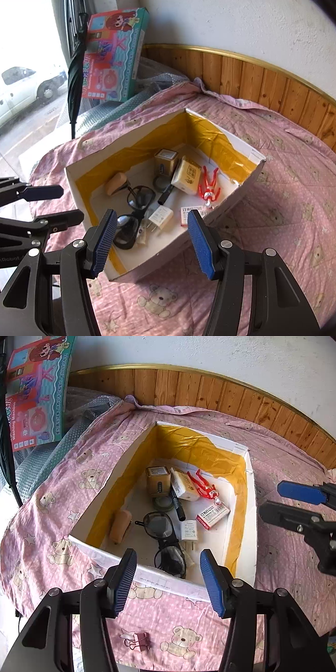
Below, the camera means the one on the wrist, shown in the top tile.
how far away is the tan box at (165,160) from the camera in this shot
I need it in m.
Around 0.344 meters.

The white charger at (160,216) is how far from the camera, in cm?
Around 29.5 centimeters.

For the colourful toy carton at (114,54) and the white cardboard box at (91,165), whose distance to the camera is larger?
The colourful toy carton.

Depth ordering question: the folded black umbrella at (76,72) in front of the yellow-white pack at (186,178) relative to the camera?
Nope.

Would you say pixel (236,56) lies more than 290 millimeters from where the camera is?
Yep.

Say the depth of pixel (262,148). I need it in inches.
Around 17.0 inches.

